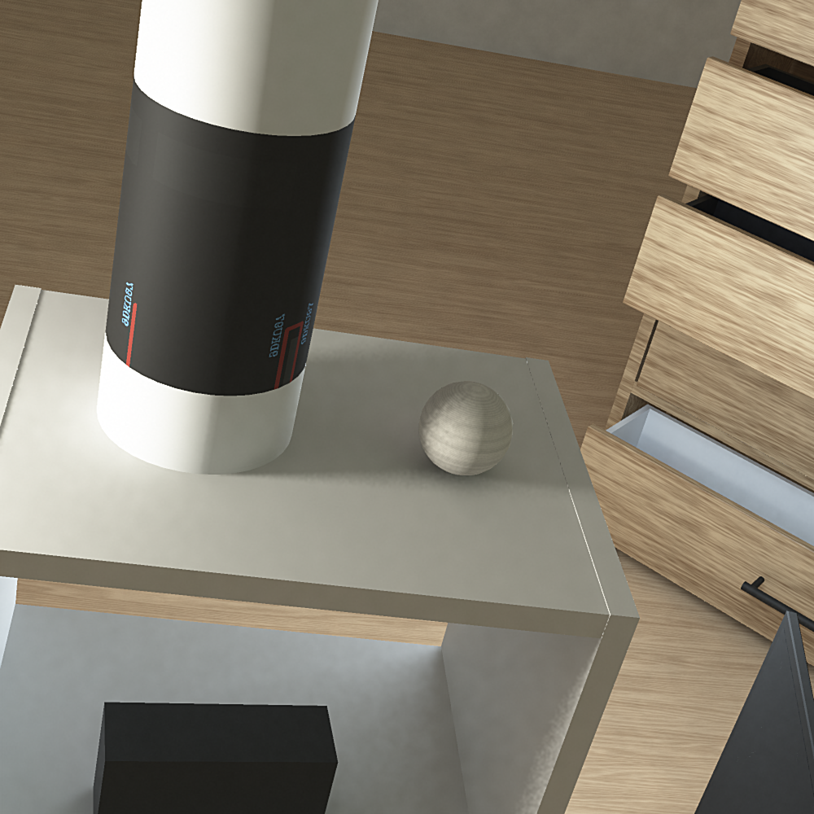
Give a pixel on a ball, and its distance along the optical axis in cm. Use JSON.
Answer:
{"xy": [466, 428], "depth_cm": 59.8}

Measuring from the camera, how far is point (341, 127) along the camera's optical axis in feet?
1.731

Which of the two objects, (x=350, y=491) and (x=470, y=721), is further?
(x=470, y=721)

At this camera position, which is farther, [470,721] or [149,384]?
[470,721]

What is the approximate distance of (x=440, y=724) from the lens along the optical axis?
0.783 m

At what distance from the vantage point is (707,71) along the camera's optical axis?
4.718 ft

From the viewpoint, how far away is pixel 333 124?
1.711 feet

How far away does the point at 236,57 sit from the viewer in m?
0.490

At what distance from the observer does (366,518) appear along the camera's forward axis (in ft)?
1.906

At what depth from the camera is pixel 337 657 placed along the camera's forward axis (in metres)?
0.813

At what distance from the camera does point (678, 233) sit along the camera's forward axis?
150.3cm

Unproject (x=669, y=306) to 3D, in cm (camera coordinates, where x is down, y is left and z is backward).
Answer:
(-11.3, -29.6, -153.7)

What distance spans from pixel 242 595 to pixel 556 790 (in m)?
0.180

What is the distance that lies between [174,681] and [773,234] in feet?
3.513

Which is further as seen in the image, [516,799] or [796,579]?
[796,579]

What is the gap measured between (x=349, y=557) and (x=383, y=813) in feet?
0.732

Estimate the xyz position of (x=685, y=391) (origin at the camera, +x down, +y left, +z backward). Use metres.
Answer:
(-0.019, -0.348, -1.705)

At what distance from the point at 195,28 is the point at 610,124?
287.0cm
